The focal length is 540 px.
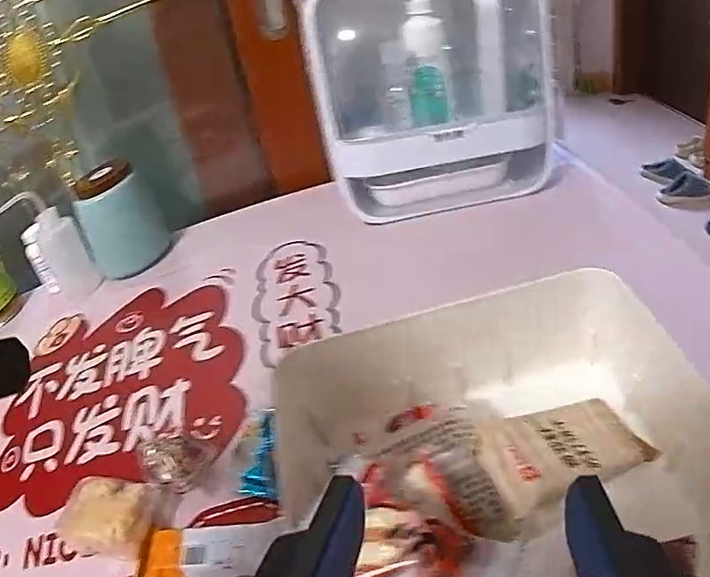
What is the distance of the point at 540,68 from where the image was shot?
516 millimetres

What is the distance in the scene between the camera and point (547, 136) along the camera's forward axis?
21.91 inches

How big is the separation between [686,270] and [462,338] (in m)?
0.266

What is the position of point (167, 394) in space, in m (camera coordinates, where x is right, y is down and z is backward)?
(-0.182, 0.095, -0.481)

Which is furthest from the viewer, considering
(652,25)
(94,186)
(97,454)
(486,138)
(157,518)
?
(652,25)

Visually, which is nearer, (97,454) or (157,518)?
(157,518)

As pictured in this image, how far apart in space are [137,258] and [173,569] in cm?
45.1

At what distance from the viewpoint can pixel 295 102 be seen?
2.309 feet

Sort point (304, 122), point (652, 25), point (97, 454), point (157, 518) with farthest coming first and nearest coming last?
point (652, 25) → point (304, 122) → point (97, 454) → point (157, 518)

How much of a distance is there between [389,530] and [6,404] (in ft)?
1.825

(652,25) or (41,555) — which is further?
(652,25)

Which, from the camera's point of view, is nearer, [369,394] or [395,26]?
[369,394]

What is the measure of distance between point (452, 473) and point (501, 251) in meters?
0.305

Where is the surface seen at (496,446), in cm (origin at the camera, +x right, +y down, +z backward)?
(8.0, 9.1, -29.0)

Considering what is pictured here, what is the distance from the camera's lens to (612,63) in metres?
2.780

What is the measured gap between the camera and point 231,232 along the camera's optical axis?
0.700 metres

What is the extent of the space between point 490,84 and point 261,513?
1.515 feet

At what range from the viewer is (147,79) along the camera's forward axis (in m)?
0.676

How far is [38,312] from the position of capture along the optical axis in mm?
686

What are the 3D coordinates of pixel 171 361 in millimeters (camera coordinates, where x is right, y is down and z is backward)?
(-189, 69, -518)

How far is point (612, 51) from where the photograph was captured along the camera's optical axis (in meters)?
2.733

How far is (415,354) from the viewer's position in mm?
365

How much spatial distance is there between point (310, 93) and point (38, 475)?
566 mm
